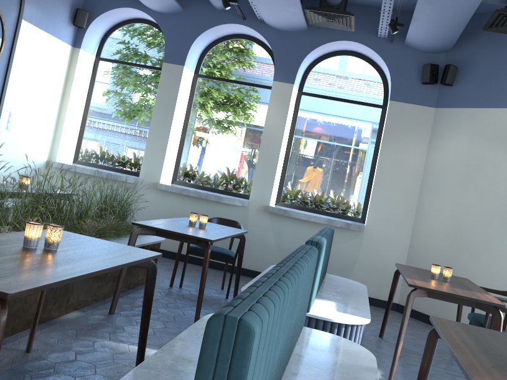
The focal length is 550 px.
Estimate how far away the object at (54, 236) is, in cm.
269.0
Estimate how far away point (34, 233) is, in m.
2.591
